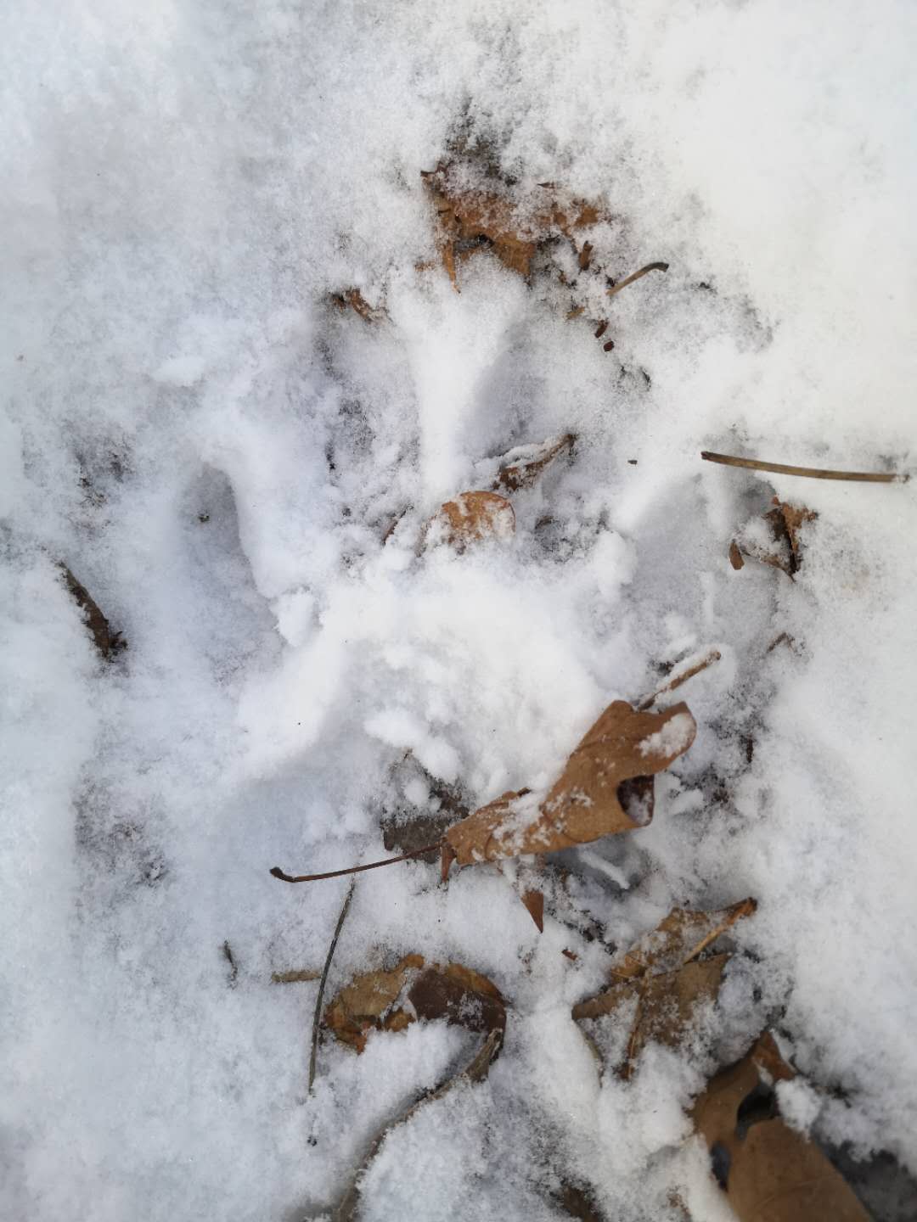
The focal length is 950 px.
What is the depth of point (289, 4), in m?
0.18
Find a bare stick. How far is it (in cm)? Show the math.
Pixel: (322, 986)
Endpoints: (307, 1091), (351, 879)
Apparent span = √((351 − 307)² + (1091 − 879)²) = 217 px
True span ≈ 4.2 cm
Depth = focal length × true span ÷ apparent span = 950 × 4.2 ÷ 217 = 18.4 cm
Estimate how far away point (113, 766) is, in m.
0.19
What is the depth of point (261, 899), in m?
0.19
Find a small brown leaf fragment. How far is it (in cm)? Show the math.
Pixel: (577, 788)
Endpoints: (460, 864), (692, 718)
Apparent span = √((692 − 460)² + (864 − 718)²) = 274 px
True span ≈ 4.8 cm
Depth = focal length × true span ÷ apparent span = 950 × 4.8 ÷ 274 = 16.6 cm
